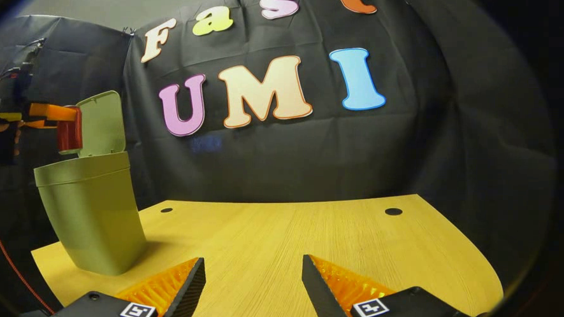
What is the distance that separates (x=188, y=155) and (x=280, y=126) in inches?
17.61

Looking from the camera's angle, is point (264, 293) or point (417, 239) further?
point (417, 239)

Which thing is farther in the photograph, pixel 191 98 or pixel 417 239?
pixel 191 98

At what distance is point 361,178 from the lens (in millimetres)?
723

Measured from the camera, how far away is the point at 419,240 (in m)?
0.358

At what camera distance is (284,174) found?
78.3 centimetres

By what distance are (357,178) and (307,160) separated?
197 mm

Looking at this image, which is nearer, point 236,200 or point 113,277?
point 113,277

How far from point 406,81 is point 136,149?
1.376 metres

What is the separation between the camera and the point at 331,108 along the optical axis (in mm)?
719

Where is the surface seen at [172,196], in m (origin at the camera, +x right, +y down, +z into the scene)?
(-0.546, 0.205, 0.935)

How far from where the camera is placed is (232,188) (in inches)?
33.25

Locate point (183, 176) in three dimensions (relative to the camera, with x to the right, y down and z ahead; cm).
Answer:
(-46.0, 8.7, 90.6)

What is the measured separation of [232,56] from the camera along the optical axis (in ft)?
2.630

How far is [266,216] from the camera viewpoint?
61.9 centimetres

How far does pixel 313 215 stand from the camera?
0.598 m

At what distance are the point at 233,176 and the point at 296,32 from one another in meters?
0.750

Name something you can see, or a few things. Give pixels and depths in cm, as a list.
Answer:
- wooden desk (278, 240): 45.0 cm
